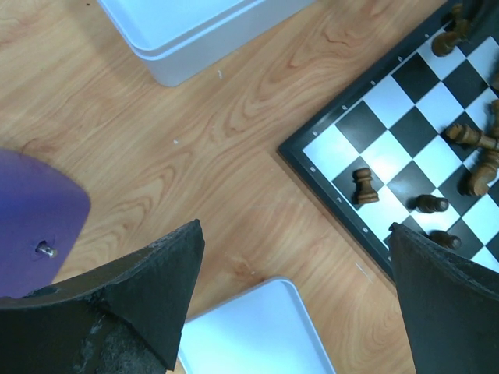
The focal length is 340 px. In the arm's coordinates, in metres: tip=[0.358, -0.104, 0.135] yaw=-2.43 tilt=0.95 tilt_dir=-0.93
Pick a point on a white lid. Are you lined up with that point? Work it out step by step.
White lid: pixel (253, 336)
Where the gripper would land if lowered vertically: (280, 220)
Gap right in the image ≈ -0.020 m
Gap up in the image ≈ -0.092 m
Image right, in the arm's axes = (cos(yaw), sin(yaw)) = (cos(-2.43), sin(-2.43)) = (-0.757, -0.653)
Image up, in the arm's axes = (-sin(yaw), cos(yaw)) = (0.653, -0.757)
Move = gap right × image right + gap up × image up = -0.020 × (-0.757, -0.653) + (-0.092) × (0.653, -0.757) = (-0.045, 0.083) m
Target = tip + move = (0.358, -0.104) + (-0.045, 0.083) = (0.313, -0.021) m
Length of the move = √((-0.045)² + 0.083²) = 0.094 m
Lined up (within 0.02 m)? 0.094 ≥ 0.02, so no
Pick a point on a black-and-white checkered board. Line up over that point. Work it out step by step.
Black-and-white checkered board: pixel (420, 93)
Where the gripper would land if lowered vertically: (280, 220)
Gap right in the image ≈ 0.113 m
Gap up in the image ≈ 0.106 m
Image right, in the arm's axes = (cos(yaw), sin(yaw)) = (cos(-2.43), sin(-2.43)) = (-0.757, -0.653)
Image up, in the arm's axes = (-sin(yaw), cos(yaw)) = (0.653, -0.757)
Move = gap right × image right + gap up × image up = 0.113 × (-0.757, -0.653) + 0.106 × (0.653, -0.757) = (-0.016, -0.154) m
Target = tip + move = (0.358, -0.104) + (-0.016, -0.154) = (0.342, -0.258) m
Length of the move = √((-0.016)² + (-0.154)²) = 0.155 m
Lined up before moving (within 0.02 m)? 0.155 ≥ 0.02, so no
